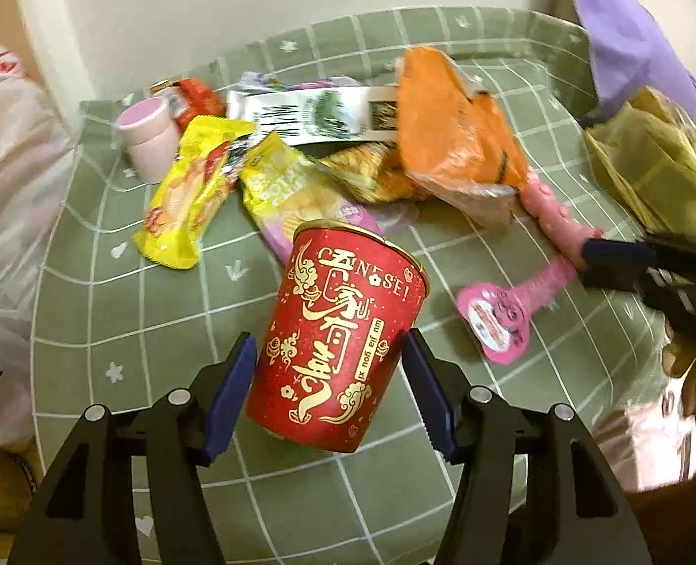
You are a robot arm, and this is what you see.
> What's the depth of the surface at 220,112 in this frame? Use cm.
23 cm
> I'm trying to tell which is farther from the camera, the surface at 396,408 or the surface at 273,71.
the surface at 273,71
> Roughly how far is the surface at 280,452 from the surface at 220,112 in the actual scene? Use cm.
27 cm
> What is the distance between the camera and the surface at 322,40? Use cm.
23 cm
